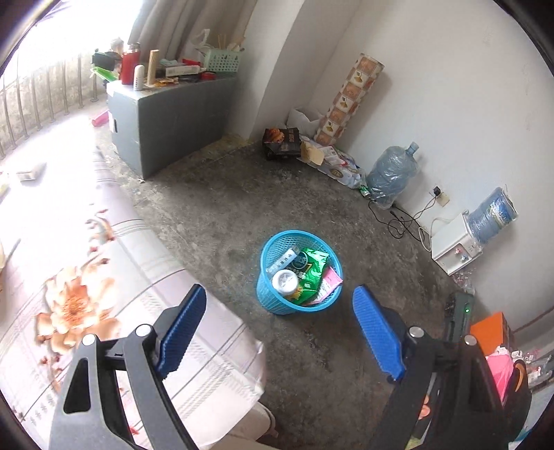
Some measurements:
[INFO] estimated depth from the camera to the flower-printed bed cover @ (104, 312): 15.1cm.
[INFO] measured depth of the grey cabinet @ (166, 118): 68.3cm.
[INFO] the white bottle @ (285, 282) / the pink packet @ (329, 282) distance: 17.4cm.
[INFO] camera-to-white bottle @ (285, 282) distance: 51.4cm.
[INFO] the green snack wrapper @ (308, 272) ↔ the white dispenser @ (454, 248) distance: 123.2cm.
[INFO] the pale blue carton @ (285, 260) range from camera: 62.1cm.
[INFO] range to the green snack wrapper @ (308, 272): 65.3cm.
